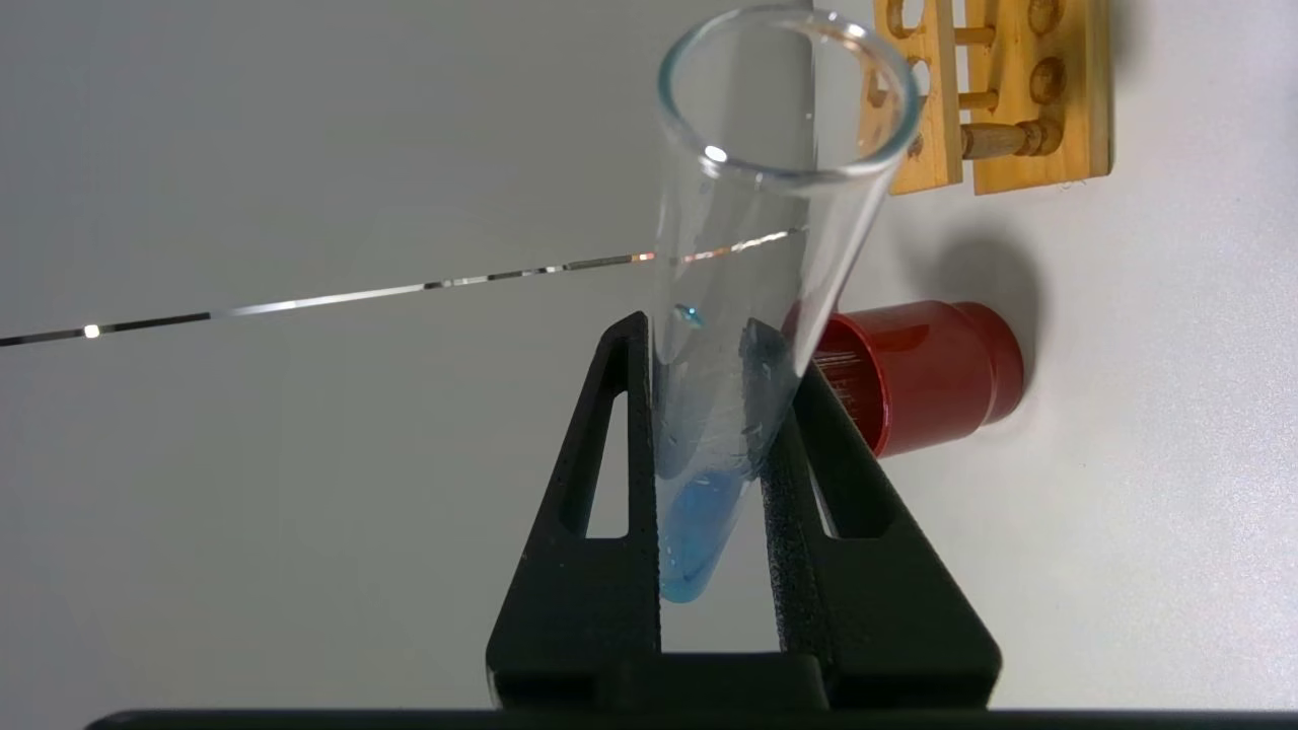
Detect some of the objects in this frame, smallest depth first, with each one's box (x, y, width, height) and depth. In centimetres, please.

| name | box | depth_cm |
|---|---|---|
| wooden test tube rack | [875, 0, 236, 195] | 29.5 |
| red cup | [814, 301, 210, 156] | 31.3 |

